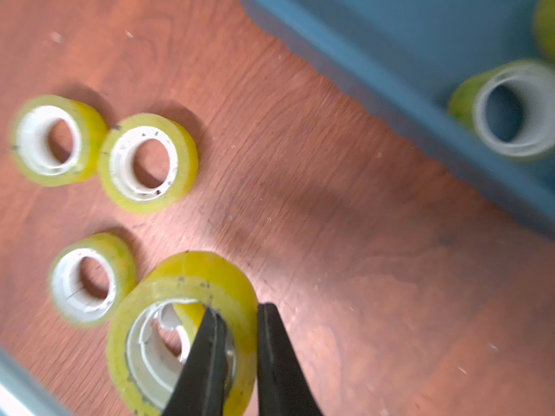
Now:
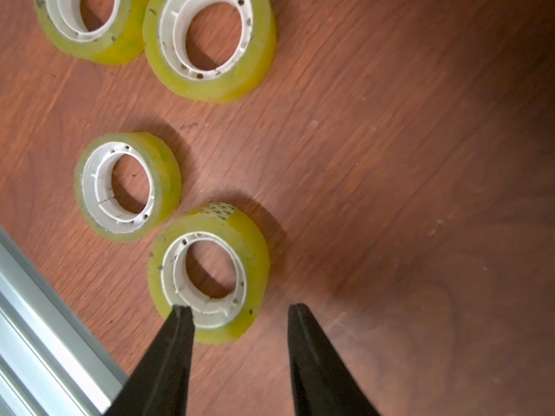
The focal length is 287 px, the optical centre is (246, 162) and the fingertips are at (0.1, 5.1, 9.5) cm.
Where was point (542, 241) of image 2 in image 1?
[382, 285]
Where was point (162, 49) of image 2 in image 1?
[114, 179]
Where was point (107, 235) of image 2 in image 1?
[76, 323]
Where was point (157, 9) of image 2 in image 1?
[108, 152]
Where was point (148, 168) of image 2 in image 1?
[109, 265]
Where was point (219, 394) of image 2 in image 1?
out of view
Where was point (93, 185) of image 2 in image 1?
[62, 284]
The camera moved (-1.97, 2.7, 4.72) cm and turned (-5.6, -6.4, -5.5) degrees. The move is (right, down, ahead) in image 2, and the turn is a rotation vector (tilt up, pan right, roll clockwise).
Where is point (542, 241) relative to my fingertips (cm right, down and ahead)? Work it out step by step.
Match in image 1: (382, 285)
Lens distortion: small
With the camera's turn undone = (382, 285) rotated by (5.6, 6.4, 5.5) degrees = (405, 273)
Disparity in x = 405 - 542 = -137 px
Pixels from centre = 405 - 246 = 159 px
Depth = (focal length × move right - pixels from centre × move ahead) / disparity = (287 × (-1.97) - 159 × 4.72) / (-137) = (-565.39 - 750.48) / (-137) = -1315.87 / (-137) = 9.6 cm
Right of the camera ≈ 10.0 cm
Down from the camera ≈ 2.5 cm
Offset = (right, down, depth) - fingertips = (10.0, 2.5, 9.6) - (0.1, 5.1, 9.5) = (9.9, -2.6, 0.1) cm
Between the fingers? no
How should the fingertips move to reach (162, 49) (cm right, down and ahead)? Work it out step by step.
Match in image 1: (114, 179)
Lens distortion: small, but non-square pixels can throw off triangulation
Depth ≈ 10.6 cm
Right of the camera ≈ -3.1 cm
Down from the camera ≈ -3.9 cm
Offset = (right, down, depth) - fingertips = (-3.1, -3.9, 10.6) - (0.1, 5.1, 9.5) = (-3.2, -9.0, 1.1) cm
Between the fingers? no
